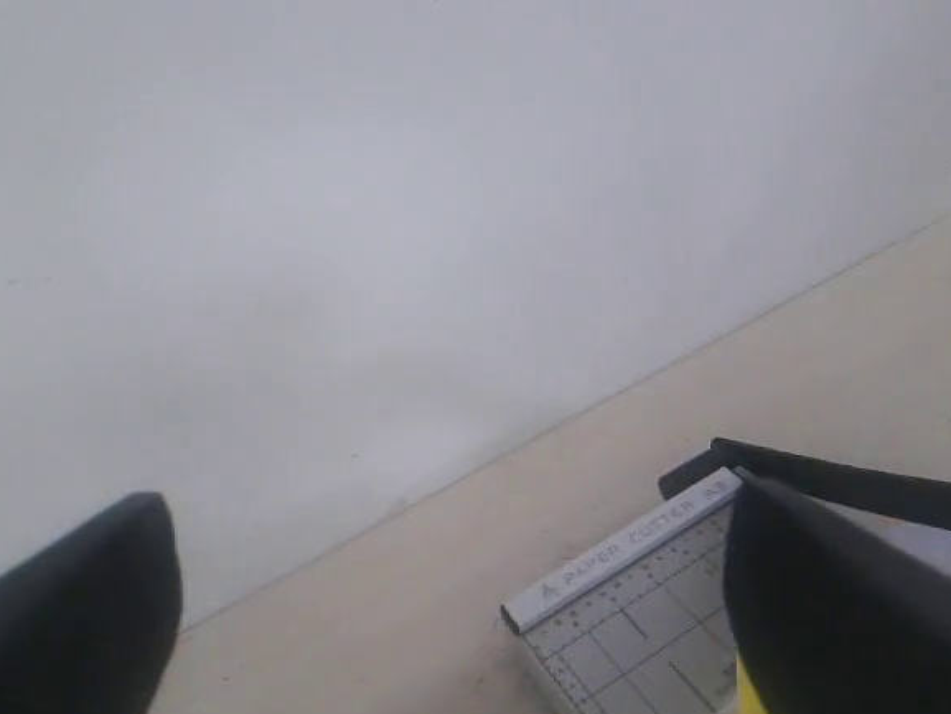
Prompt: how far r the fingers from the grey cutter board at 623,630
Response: Roughly 0.344 m

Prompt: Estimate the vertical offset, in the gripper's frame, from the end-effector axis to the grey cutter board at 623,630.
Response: 0.217 m down

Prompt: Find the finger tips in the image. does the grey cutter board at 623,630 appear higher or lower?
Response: Lower

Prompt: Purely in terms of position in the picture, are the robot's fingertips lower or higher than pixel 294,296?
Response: Lower

